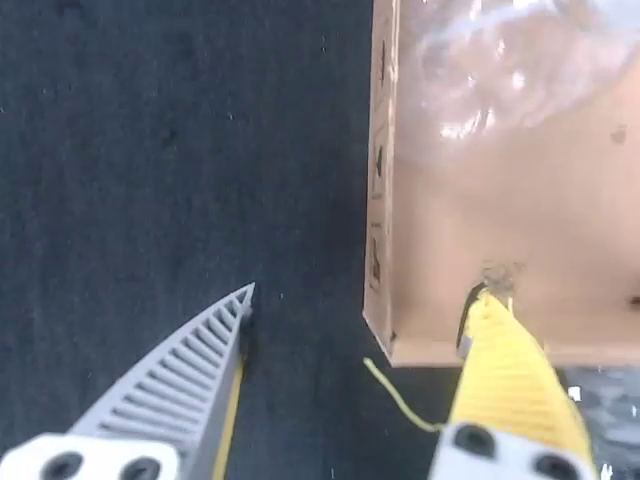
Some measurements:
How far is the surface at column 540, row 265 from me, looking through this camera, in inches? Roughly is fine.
7
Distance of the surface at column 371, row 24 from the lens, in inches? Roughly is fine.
7
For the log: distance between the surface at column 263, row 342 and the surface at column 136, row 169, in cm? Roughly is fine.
9
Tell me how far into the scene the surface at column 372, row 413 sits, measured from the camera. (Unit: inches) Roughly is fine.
7
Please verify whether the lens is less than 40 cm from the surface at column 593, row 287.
Yes.
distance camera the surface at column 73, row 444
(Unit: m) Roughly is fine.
0.07
